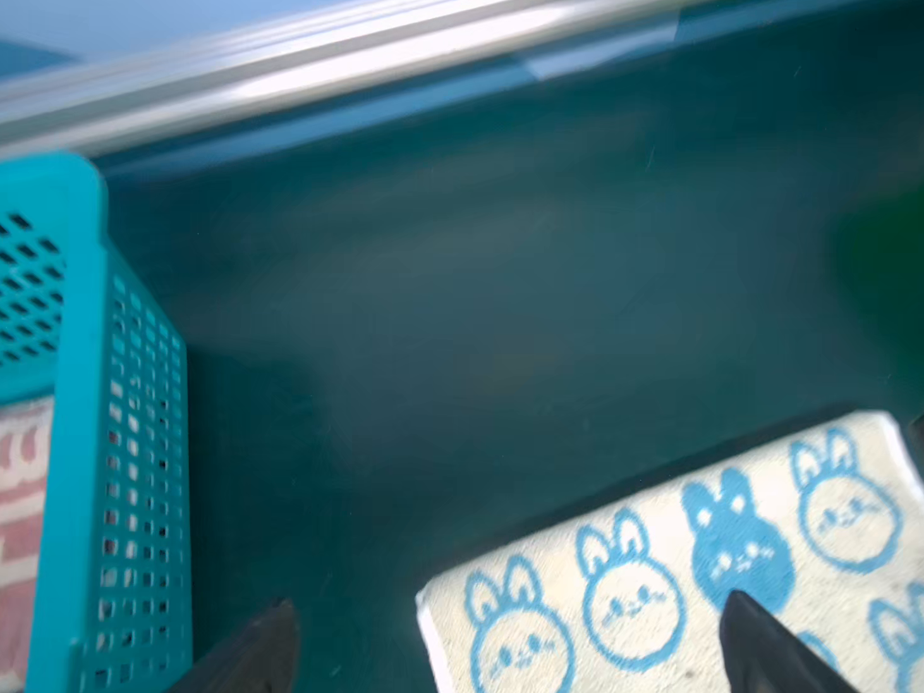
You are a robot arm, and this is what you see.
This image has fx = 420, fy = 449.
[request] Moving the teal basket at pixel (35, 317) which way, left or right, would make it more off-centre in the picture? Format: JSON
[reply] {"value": "left"}
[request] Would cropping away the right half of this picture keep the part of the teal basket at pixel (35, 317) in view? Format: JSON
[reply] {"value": "yes"}
